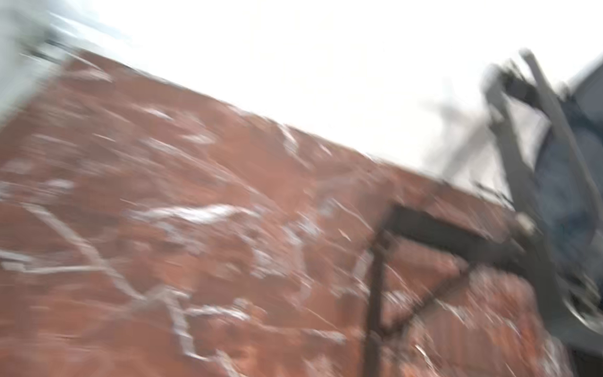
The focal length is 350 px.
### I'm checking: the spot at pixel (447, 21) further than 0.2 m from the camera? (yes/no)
Yes

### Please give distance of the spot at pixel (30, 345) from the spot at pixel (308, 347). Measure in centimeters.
Roughly 22.9 cm.

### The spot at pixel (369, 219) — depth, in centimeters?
Estimated at 47.5 cm.

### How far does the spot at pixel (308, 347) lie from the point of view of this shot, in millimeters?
Its depth is about 350 mm.

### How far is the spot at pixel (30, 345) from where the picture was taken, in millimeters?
Maybe 304 mm.

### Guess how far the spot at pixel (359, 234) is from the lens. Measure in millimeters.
It's roughly 455 mm from the lens.

